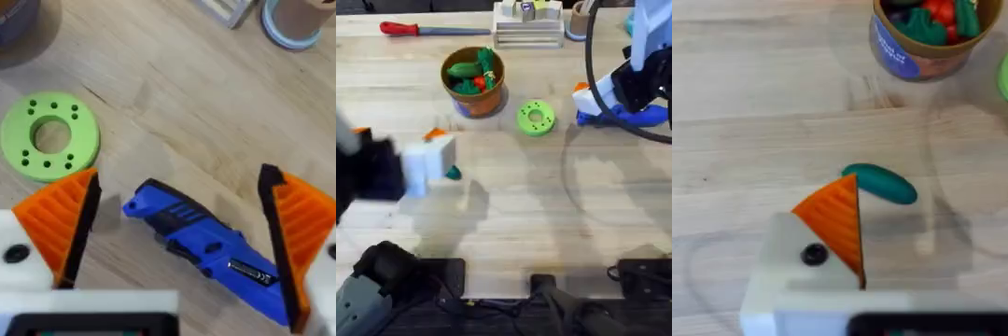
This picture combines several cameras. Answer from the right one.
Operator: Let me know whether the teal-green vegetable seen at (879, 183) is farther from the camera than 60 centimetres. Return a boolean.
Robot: False
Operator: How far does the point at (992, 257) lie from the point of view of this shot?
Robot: Approx. 39.7 centimetres.
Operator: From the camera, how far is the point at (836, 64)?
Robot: Approx. 44.5 centimetres.
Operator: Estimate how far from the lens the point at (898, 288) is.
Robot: Approx. 39.2 centimetres.
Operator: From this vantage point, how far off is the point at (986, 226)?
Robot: Approx. 40.4 centimetres.
